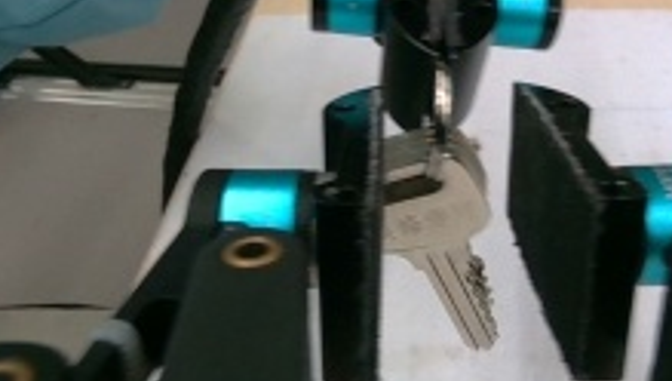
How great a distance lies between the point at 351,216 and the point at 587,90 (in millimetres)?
397

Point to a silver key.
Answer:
(449, 250)

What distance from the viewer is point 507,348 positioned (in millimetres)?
304

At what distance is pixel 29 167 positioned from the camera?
1.379m

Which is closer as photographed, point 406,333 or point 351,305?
point 351,305

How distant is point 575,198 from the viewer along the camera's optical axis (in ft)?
0.270

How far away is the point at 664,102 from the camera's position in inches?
16.53

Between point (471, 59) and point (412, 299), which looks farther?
point (412, 299)

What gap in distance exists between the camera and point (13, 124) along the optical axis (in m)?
1.484

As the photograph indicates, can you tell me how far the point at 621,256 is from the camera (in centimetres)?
7.8

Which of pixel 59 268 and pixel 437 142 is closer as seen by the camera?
pixel 437 142

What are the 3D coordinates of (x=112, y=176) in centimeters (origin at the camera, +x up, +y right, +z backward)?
(3.0, -43.4, -133.5)

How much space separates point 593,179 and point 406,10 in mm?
53

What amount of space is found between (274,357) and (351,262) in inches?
1.09

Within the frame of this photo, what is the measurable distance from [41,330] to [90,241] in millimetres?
740

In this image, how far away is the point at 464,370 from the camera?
0.299 metres

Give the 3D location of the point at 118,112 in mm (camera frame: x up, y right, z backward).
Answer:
(173, -473, -1477)

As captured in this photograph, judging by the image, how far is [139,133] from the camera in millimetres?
1419
